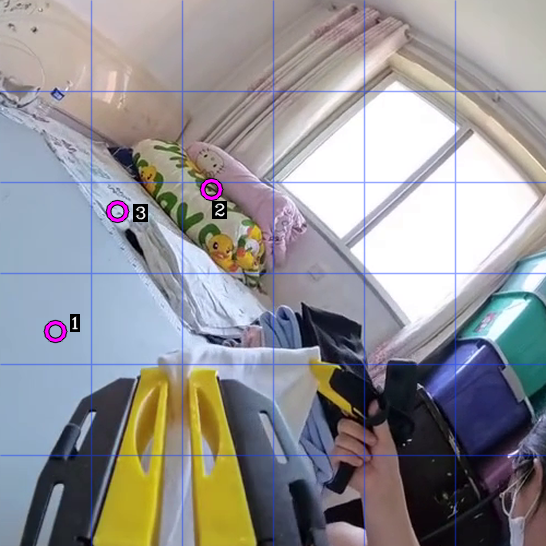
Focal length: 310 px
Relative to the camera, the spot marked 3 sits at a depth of 86.5 cm.
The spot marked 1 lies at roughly 27.8 cm from the camera.
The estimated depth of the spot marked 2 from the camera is 163.1 cm.
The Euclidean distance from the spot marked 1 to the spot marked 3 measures 68.0 cm.
